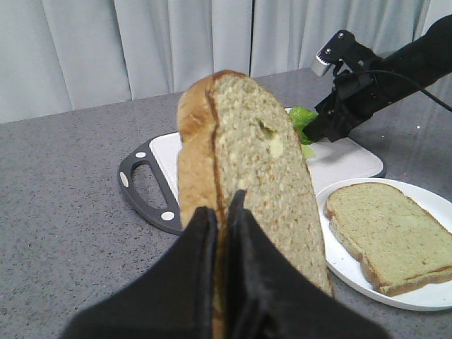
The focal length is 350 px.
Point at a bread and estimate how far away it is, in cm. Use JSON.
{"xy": [400, 245], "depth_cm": 35.0}
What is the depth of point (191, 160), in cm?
13.2
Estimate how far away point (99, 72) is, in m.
0.671
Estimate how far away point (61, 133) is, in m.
0.607
